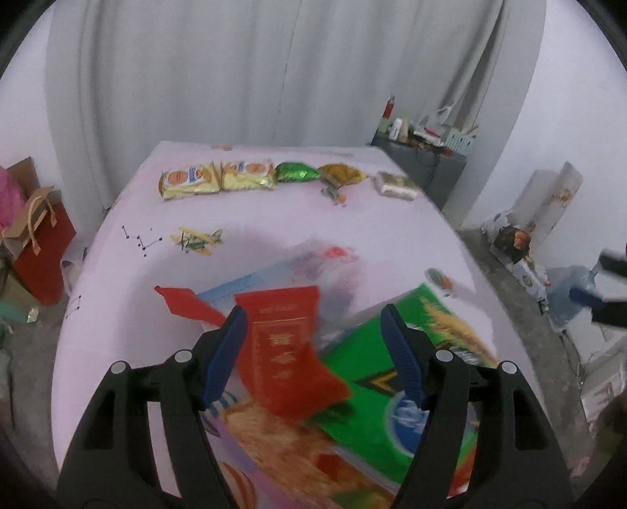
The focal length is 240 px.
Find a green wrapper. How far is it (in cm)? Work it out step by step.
Position in the image: (296, 172)
Opposite edges: (275, 172), (318, 171)
Span in pixels = √((318 - 275)² + (172 - 171)²) = 43 px
Physical span ≈ 7.5 cm
Depth = focal length × physical span / span in pixels = 240 × 7.5 / 43 = 41.9 cm
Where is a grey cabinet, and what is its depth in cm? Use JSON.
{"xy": [423, 157], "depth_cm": 97.9}
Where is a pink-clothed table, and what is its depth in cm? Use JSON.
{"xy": [392, 235], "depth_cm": 35.5}
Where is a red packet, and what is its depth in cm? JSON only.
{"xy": [284, 345], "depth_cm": 16.2}
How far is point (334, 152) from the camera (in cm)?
57.1
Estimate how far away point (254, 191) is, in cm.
37.0
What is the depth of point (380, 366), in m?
0.152
